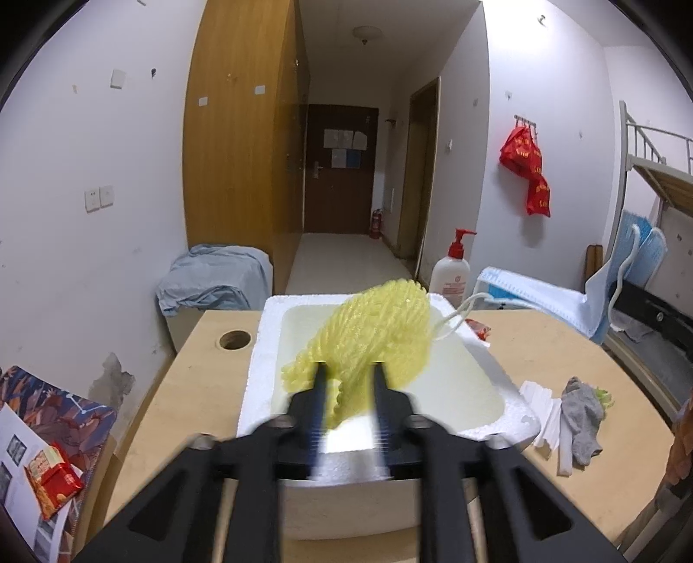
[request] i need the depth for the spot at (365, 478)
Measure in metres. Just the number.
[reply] 0.1
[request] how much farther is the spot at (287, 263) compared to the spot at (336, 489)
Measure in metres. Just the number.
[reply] 2.2
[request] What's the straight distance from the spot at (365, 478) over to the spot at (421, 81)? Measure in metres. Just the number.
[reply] 3.1
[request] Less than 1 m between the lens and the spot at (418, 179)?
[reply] no
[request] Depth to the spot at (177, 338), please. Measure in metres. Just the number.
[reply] 1.2
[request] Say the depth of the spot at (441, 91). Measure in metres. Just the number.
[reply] 1.7
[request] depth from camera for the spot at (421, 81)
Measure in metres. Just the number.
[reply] 2.0
